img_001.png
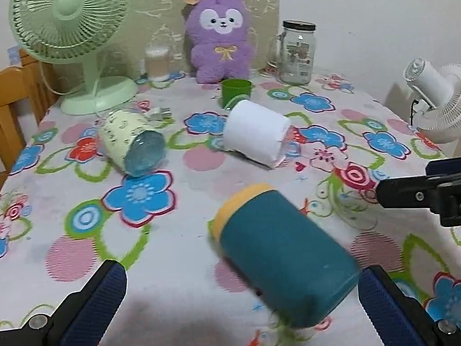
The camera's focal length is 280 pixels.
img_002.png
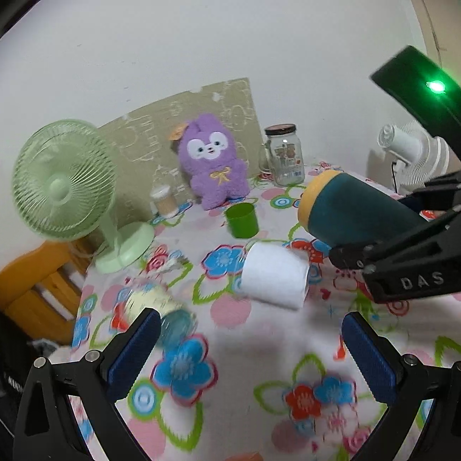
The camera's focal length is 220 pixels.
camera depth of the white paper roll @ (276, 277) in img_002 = 225 mm.
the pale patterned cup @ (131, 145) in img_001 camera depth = 279 mm.
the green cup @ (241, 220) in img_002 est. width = 51 mm.
